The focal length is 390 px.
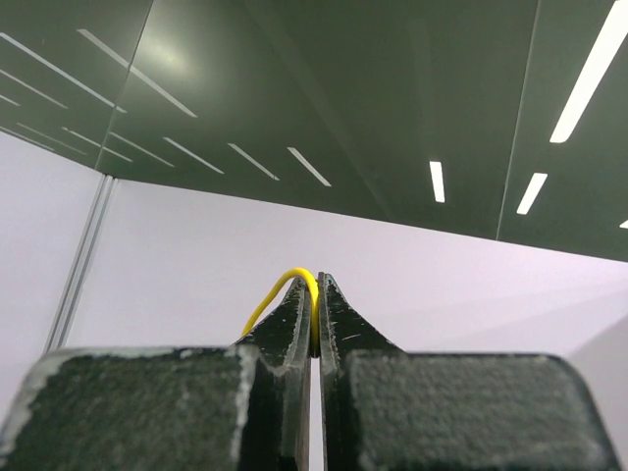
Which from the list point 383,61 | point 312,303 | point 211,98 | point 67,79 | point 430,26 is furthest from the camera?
point 67,79

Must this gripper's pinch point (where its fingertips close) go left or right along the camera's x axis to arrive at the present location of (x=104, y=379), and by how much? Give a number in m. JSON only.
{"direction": "left", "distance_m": 0.017}

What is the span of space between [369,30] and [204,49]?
11.93 inches

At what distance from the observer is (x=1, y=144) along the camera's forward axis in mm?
777

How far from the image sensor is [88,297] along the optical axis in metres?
0.929

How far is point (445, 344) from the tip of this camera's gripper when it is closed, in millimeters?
558

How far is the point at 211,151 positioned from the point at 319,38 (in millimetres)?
369

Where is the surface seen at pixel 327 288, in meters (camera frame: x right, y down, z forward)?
(0.003, 0.016, 0.122)

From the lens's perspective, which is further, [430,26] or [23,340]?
[23,340]

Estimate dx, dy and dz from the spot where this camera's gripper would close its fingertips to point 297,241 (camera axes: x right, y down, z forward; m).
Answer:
(-0.040, -0.009, 0.612)

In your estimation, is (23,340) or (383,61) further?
(23,340)

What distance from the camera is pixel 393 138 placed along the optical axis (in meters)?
0.706

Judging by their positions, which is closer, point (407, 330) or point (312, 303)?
point (312, 303)

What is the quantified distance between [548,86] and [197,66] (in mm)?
595

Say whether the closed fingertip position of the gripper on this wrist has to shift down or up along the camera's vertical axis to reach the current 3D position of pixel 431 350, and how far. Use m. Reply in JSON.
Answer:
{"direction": "down", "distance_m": 0.172}

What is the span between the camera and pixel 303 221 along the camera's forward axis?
76.5 cm

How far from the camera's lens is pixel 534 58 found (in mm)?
547

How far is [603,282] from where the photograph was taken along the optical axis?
1.877 ft

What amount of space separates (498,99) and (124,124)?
30.63 inches

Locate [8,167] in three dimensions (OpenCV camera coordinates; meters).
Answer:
(-0.646, -0.147, 0.790)

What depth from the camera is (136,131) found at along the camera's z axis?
875mm

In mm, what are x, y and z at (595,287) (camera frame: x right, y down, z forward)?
(420, 74, 575)

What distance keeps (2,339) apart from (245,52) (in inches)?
32.16

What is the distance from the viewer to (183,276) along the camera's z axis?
0.844m

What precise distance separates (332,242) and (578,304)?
0.413 m

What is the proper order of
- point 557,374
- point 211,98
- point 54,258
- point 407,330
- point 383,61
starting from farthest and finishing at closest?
point 54,258 > point 211,98 > point 407,330 > point 383,61 > point 557,374

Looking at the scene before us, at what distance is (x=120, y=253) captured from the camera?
91.8cm
